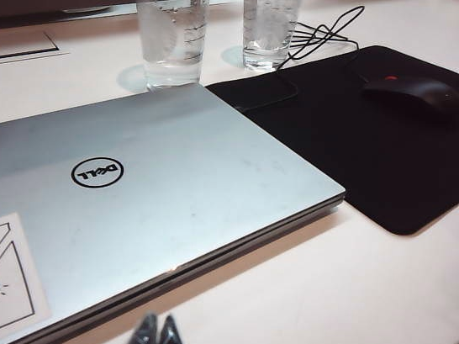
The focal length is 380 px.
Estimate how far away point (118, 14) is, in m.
0.741
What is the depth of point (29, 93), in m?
0.460
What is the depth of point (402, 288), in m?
0.253
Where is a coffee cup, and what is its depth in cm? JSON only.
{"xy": [171, 28], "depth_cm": 41.0}
